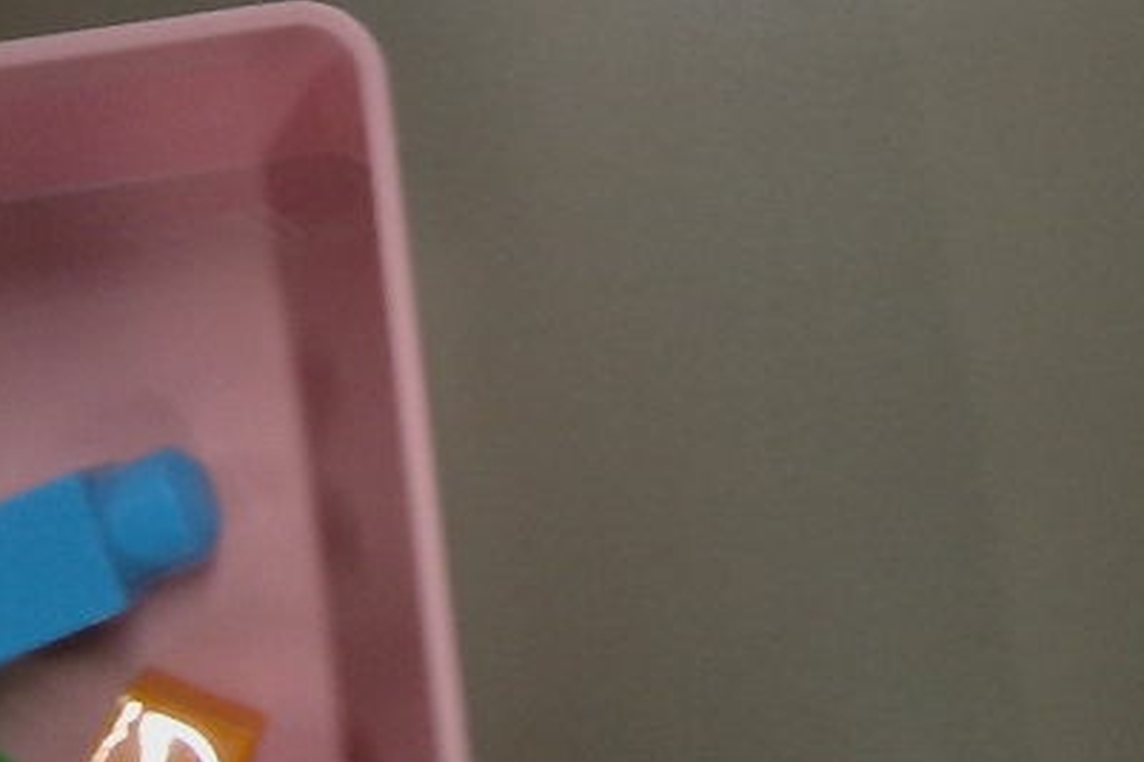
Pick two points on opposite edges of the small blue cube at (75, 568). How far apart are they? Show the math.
True size ~ 3.1 cm
Opposite edges: (41, 485), (97, 622)
Size in the image = sqrt((97 - 41)**2 + (622 - 485)**2) = 148 px
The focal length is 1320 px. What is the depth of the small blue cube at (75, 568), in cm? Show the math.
Depth = focal length * true size / size in the image = 1320 * 3.1 / 148 = 27.6 cm
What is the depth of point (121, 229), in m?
0.317
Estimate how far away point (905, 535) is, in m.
0.317
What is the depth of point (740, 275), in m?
0.323
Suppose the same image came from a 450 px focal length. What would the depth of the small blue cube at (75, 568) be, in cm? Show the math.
Depth = focal length * true size / size in the image = 450 * 3.1 / 148 = 9.4 cm
